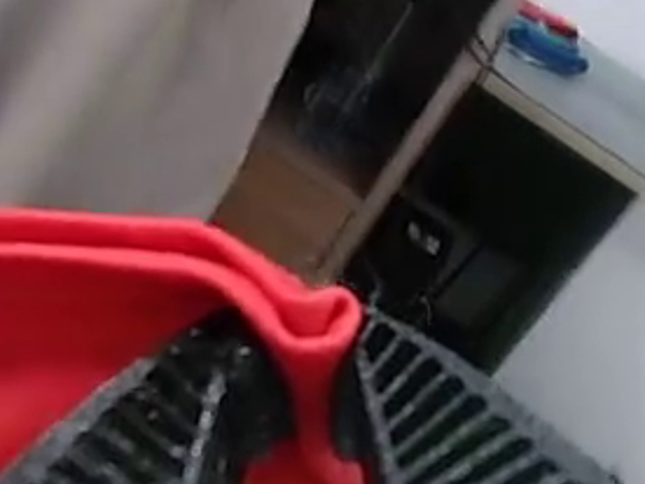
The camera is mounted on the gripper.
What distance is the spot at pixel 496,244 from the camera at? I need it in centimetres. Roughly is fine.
The spot at pixel 496,244 sits about 128 centimetres away.
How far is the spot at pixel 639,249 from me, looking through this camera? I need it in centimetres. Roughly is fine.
Roughly 155 centimetres.
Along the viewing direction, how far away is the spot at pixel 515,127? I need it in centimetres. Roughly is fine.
I'd estimate 120 centimetres.
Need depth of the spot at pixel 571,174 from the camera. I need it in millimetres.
Somewhere near 1214 millimetres.
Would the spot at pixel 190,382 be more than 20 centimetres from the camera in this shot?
No.
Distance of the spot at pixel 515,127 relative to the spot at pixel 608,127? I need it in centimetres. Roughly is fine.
approx 12 centimetres
